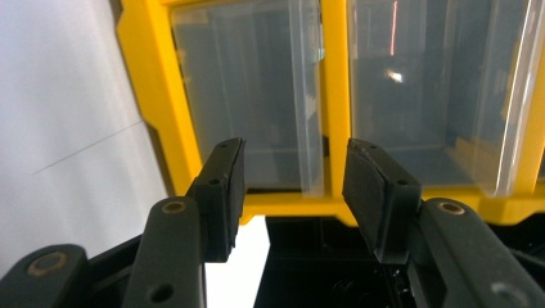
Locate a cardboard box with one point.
I don't see a cardboard box.
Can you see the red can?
No
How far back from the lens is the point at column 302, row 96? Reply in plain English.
From the look of it, the point at column 302, row 96 is 148 millimetres from the camera.
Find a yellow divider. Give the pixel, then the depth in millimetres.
column 336, row 96, 148 millimetres
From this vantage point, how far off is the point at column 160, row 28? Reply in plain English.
The camera is separated from the point at column 160, row 28 by 146 millimetres.
